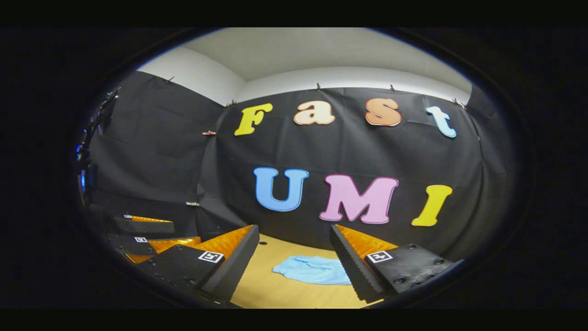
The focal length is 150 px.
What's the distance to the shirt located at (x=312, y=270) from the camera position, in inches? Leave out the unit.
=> 23.0
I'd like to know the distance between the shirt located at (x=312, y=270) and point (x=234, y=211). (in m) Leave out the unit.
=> 0.605
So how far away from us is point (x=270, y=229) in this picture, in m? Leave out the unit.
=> 0.824
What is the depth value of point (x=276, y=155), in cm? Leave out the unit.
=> 85.8
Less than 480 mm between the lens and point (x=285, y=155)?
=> No.
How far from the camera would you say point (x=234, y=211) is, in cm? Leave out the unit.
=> 83.0
